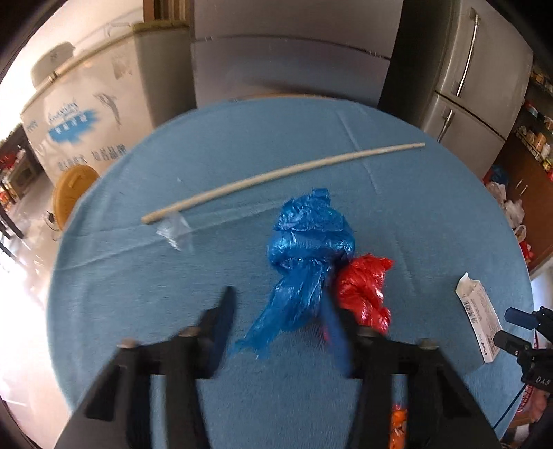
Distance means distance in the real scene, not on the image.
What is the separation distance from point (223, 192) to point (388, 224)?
20.2cm

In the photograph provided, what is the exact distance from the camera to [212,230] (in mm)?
212

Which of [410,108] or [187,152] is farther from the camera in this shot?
[410,108]

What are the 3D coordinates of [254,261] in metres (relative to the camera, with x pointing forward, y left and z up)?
(0.195, 0.020, -0.023)

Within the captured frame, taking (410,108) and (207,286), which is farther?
(410,108)

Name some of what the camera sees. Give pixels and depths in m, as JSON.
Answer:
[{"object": "long pale stick", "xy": [283, 173], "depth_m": 0.266}, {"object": "crumpled blue plastic bag", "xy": [304, 256], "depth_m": 0.146}, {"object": "crumpled red plastic bag", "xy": [365, 290], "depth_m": 0.142}]

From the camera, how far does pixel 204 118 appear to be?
365 mm

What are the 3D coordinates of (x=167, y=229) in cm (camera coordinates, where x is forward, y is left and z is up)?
(20.1, 11.3, 0.8)

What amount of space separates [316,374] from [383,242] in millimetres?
155

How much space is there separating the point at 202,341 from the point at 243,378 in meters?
0.095

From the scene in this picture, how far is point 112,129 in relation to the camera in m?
0.618

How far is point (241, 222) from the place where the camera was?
8.66 inches

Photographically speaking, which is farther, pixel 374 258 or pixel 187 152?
pixel 187 152

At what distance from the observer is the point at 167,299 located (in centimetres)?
16.7

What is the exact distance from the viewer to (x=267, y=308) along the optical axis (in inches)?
5.13

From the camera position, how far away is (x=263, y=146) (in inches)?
11.96

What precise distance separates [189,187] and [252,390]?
0.762ft

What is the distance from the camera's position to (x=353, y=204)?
24.5cm
